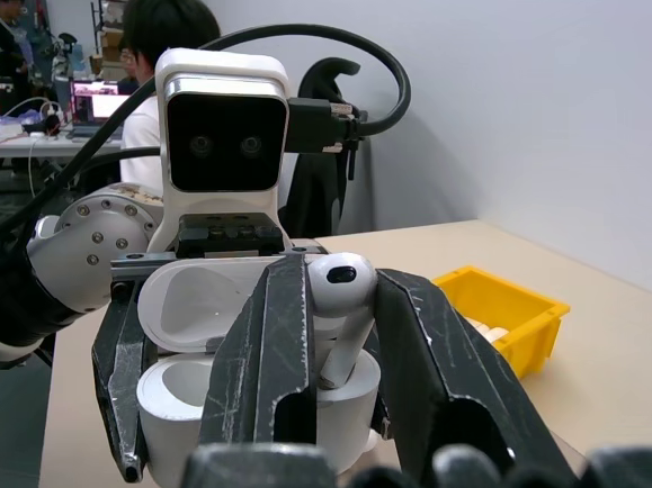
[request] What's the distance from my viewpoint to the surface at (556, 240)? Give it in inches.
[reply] 30.6
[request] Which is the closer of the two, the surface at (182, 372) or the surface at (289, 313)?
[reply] surface at (289, 313)
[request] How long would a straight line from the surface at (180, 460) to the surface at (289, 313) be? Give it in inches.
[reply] 1.6
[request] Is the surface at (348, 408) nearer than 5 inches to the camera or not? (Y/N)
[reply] Y
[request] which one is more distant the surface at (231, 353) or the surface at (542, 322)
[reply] surface at (542, 322)
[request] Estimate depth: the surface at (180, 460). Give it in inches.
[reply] 3.3
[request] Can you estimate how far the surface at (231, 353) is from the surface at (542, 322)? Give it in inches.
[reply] 15.9
